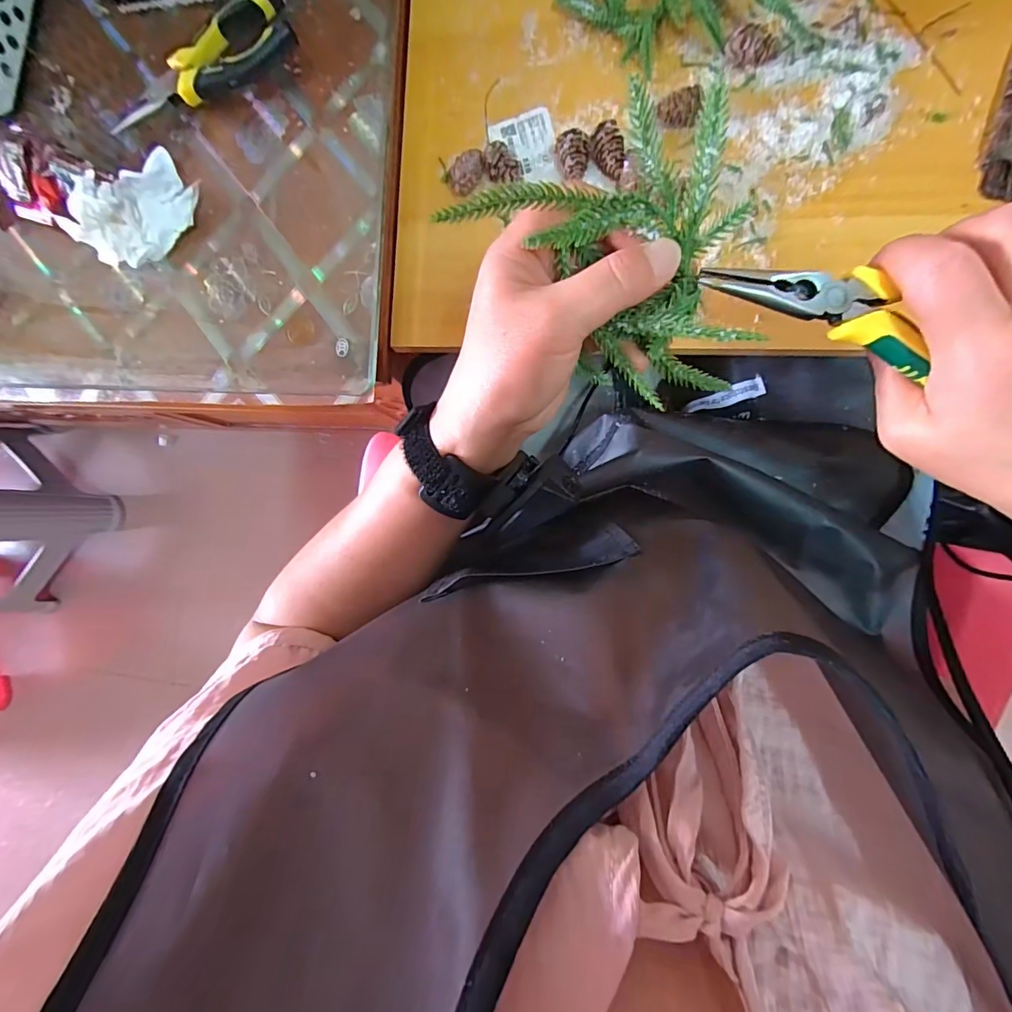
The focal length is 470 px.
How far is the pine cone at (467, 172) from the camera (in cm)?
36.2
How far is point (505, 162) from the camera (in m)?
0.347
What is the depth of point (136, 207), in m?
0.321
